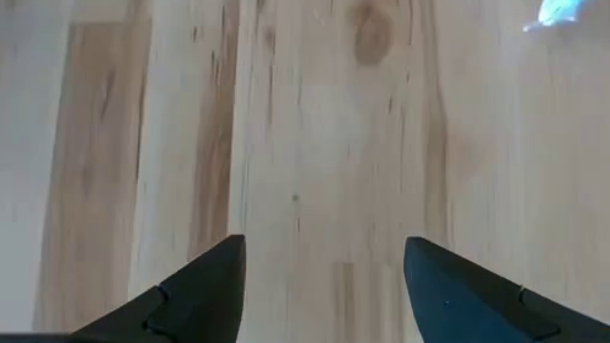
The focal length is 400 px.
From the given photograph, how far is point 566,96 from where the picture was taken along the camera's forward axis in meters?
0.187

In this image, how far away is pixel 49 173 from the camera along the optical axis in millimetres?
185

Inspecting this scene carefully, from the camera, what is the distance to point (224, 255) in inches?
3.56

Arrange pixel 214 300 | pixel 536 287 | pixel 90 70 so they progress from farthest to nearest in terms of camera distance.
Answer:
pixel 90 70
pixel 536 287
pixel 214 300

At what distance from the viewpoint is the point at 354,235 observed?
17.6cm

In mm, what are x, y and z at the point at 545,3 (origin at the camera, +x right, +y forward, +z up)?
(111, 191, 78)

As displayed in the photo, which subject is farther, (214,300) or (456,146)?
(456,146)

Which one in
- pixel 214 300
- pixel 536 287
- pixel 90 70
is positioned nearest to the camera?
pixel 214 300

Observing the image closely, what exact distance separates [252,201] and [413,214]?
72mm

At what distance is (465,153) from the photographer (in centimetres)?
18.2

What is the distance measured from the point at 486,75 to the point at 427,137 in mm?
41

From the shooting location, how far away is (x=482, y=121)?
185 mm

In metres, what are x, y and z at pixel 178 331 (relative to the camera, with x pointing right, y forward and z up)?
(-0.019, 0.059, -0.025)

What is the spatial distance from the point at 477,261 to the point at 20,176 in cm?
21.5

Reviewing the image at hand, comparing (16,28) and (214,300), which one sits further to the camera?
(16,28)

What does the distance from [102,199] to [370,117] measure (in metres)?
0.131

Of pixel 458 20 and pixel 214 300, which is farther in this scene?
pixel 458 20

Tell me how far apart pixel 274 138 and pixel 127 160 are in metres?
0.071

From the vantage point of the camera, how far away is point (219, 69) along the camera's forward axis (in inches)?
7.63

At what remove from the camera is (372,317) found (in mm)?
168

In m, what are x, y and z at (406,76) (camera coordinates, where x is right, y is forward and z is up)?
(0.047, 0.191, 0.044)

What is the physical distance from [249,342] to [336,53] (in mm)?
138

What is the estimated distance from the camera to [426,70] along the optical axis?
0.191 metres
